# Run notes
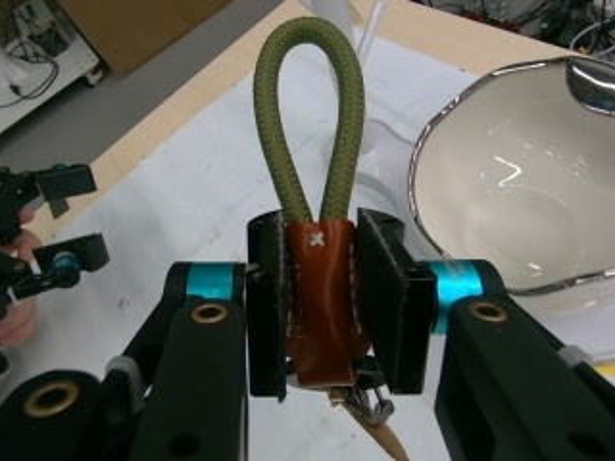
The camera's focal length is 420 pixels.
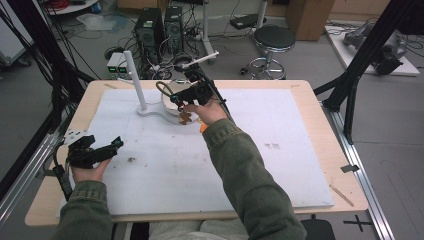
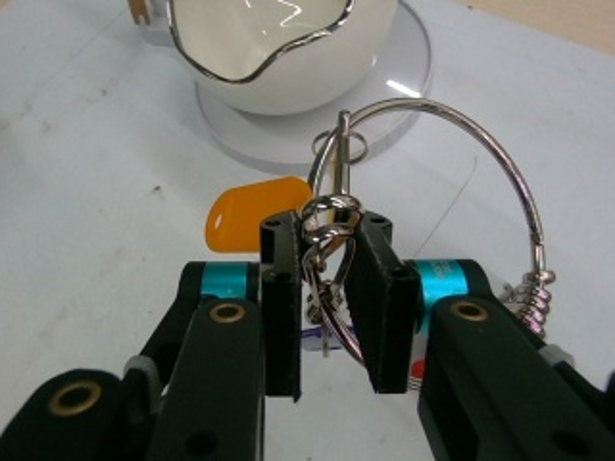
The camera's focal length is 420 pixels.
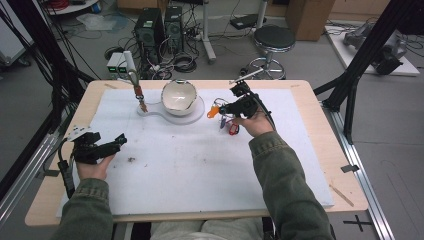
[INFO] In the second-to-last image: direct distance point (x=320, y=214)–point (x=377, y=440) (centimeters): 14.1
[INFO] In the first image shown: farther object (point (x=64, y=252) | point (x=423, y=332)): point (x=64, y=252)
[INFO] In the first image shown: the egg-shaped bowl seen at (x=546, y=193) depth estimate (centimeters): 27.4
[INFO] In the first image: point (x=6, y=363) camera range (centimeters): 31.5
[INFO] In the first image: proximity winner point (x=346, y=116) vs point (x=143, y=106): point (x=346, y=116)
